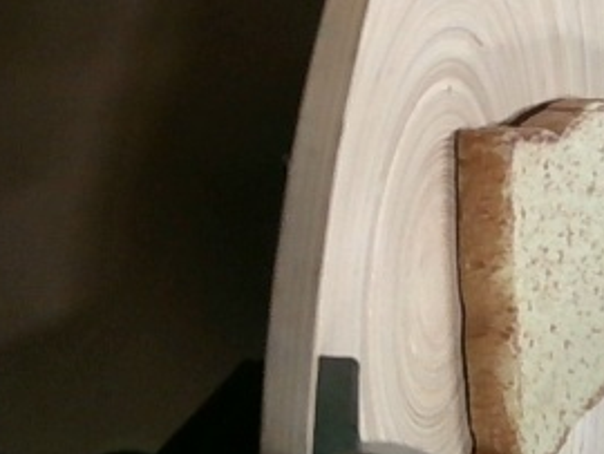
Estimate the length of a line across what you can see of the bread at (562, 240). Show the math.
Real span ≈ 9.8 cm
Opposite edges: (556, 101), (572, 432)
Apparent span = √((572 - 556)² + (432 - 101)²) = 331 px
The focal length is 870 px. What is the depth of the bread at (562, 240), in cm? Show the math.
Depth = focal length × real span / apparent span = 870 × 9.8 / 331 = 25.8 cm
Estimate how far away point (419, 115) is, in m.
0.206
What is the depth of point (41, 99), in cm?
14.8
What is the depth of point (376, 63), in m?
0.174
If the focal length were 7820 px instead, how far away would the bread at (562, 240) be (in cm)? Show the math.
Depth = focal length × real span / apparent span = 7820 × 9.8 / 331 = 231.5 cm
